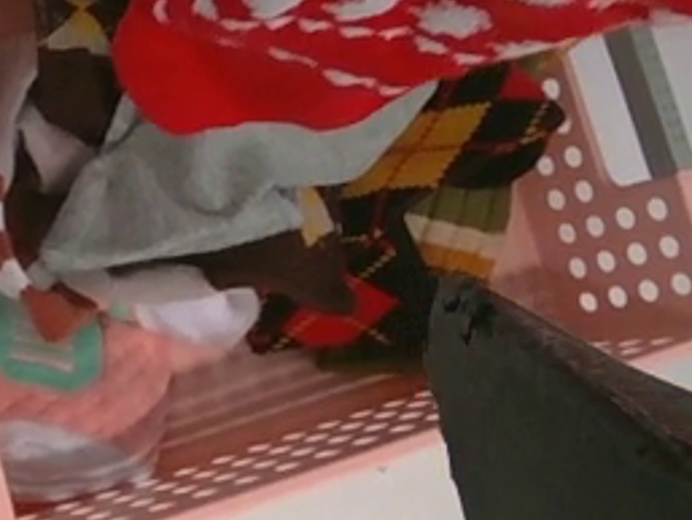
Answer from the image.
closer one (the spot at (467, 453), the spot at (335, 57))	spot at (467, 453)
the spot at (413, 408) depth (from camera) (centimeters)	43.3
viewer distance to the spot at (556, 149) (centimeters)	50.4
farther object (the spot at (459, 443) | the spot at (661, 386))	spot at (459, 443)
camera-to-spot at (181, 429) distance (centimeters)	43.1
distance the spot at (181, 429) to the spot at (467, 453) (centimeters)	30.2
